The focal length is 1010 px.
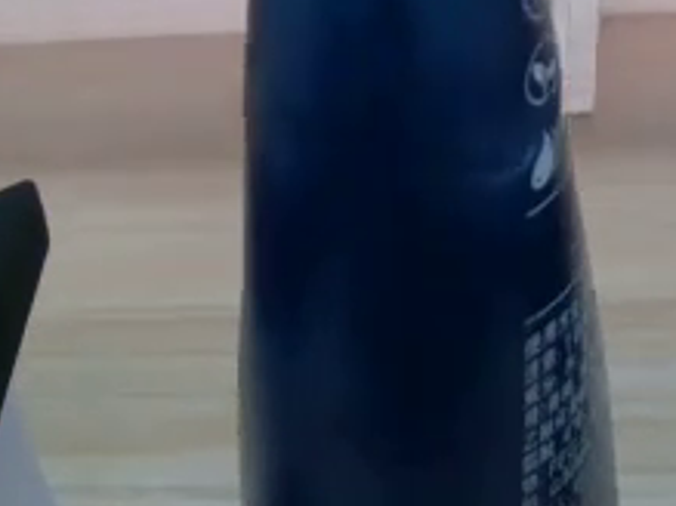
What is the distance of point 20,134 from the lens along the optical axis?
40.0cm

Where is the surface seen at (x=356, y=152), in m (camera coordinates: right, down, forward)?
(0.001, -0.007, 0.073)

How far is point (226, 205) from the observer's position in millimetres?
339

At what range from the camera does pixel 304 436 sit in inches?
3.67

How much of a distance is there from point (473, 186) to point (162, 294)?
0.237 metres

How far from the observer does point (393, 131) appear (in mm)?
71

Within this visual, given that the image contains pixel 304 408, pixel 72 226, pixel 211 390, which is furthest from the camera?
pixel 72 226

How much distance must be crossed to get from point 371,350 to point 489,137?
2.2cm

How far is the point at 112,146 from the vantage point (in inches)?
15.11

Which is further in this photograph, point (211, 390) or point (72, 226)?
point (72, 226)

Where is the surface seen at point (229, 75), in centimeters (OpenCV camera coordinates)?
(-4.5, -7.4, 42.9)

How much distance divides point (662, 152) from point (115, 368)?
0.194 meters

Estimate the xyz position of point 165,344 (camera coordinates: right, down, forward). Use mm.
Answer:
(-47, 25, 281)

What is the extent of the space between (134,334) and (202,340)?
0.066 feet

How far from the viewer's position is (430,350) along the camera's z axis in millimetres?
82

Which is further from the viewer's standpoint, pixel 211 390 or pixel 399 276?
pixel 211 390

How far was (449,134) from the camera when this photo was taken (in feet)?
0.230

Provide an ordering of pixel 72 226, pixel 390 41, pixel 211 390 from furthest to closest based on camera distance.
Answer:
pixel 72 226 > pixel 211 390 > pixel 390 41

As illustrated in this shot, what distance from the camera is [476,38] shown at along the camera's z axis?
6.6 centimetres

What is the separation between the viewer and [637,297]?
0.276m

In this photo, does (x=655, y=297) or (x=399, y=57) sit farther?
(x=655, y=297)

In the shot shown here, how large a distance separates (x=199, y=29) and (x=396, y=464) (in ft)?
1.330

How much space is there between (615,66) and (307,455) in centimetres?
34.5
